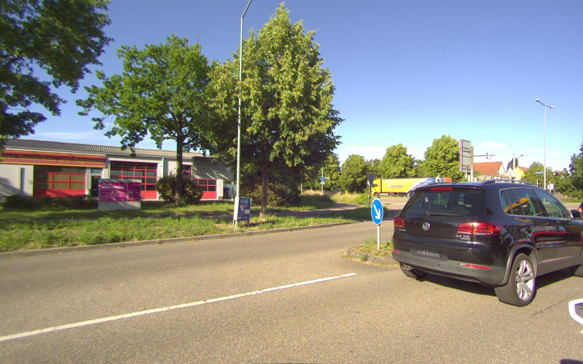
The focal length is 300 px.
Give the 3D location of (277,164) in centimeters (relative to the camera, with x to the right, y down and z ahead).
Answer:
(-80, -95, 1489)

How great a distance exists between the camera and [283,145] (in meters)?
12.7

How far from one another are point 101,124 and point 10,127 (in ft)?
12.7

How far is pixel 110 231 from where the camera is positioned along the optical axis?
8.85m

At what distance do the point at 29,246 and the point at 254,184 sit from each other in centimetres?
1534

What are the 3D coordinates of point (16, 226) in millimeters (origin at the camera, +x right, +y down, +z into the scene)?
(-8394, 1242, 9065)

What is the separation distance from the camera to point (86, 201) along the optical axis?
17.2 meters

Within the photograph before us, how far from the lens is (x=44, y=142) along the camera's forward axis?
27446 mm

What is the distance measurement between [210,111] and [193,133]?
9.44m

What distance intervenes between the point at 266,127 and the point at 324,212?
8.06 metres

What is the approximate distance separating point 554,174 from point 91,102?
283 feet

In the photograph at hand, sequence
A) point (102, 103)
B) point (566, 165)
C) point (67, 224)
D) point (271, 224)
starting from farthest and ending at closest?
point (566, 165)
point (102, 103)
point (271, 224)
point (67, 224)

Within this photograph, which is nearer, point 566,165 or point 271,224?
point 271,224

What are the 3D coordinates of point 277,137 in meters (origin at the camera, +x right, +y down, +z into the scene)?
(-0.74, -2.05, 13.59)

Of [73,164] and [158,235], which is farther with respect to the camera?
[73,164]

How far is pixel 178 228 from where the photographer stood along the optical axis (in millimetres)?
9852

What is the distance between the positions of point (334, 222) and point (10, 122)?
55.2ft

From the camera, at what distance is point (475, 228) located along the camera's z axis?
157 inches

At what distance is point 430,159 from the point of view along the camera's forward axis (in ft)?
205

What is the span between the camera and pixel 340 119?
44.1ft

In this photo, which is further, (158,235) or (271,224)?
(271,224)

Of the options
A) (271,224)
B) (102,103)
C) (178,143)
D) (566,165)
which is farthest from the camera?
(566,165)

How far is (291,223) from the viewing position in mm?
12965
